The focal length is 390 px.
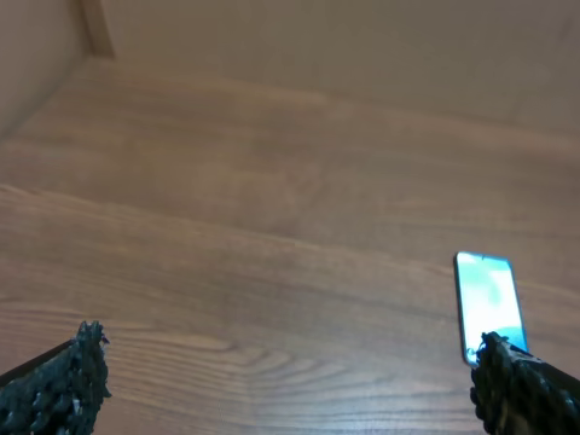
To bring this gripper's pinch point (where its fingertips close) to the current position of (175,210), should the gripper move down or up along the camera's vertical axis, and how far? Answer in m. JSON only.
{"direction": "up", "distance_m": 0.043}

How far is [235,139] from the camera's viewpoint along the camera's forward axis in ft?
2.213

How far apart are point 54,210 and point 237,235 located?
0.854 feet

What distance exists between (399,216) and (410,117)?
0.262m

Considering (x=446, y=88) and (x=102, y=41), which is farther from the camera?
(x=102, y=41)

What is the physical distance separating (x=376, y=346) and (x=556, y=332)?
232 millimetres

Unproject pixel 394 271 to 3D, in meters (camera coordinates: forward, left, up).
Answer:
(0.523, -0.140, -0.072)

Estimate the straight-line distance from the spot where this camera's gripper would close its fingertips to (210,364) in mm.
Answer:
368

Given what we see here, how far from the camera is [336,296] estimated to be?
49.3 centimetres

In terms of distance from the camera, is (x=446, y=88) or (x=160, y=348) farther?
(x=446, y=88)

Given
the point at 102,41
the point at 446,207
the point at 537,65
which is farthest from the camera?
the point at 102,41

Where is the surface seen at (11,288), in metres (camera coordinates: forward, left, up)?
(0.473, 0.335, -0.085)

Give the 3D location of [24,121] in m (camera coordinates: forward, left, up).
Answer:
(0.672, 0.453, 0.164)

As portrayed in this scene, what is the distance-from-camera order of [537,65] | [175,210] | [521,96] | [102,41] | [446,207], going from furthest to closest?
1. [102,41]
2. [521,96]
3. [537,65]
4. [446,207]
5. [175,210]

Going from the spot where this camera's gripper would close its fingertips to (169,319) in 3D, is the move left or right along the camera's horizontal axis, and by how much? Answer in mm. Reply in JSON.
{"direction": "left", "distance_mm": 141}

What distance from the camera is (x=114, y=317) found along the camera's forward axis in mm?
457

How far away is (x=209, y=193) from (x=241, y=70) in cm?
32.7

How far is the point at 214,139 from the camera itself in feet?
2.202

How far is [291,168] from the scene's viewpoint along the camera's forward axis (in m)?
0.639

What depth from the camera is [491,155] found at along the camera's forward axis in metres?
0.696

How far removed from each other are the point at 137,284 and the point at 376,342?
298mm

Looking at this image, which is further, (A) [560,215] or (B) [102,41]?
(B) [102,41]

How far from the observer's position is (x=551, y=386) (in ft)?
0.233

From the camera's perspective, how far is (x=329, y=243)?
54.4cm

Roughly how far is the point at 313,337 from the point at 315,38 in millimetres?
534

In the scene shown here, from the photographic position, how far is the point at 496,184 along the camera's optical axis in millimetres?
647

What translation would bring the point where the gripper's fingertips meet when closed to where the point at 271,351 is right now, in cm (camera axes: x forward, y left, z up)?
(34.8, 2.2, -11.7)
